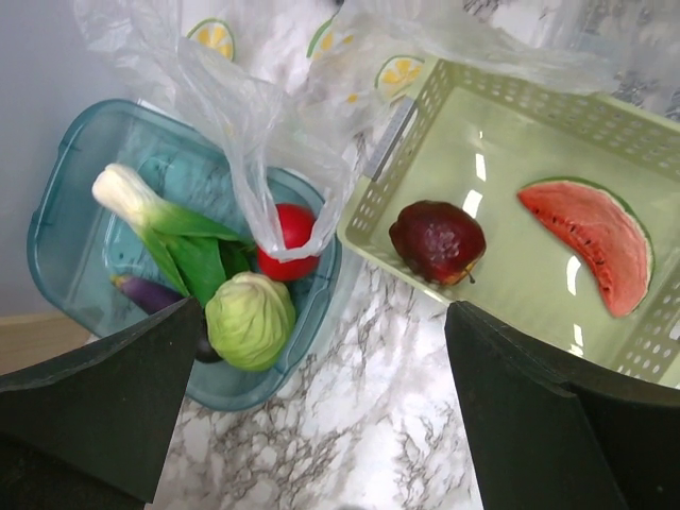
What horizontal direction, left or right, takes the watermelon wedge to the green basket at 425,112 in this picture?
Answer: left
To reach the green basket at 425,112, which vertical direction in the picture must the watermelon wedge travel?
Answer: up
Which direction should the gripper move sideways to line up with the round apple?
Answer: right
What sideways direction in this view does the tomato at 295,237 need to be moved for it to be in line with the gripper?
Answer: right
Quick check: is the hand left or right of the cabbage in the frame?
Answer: right
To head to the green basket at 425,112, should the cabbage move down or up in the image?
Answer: up
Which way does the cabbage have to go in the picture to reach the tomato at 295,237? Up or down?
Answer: up
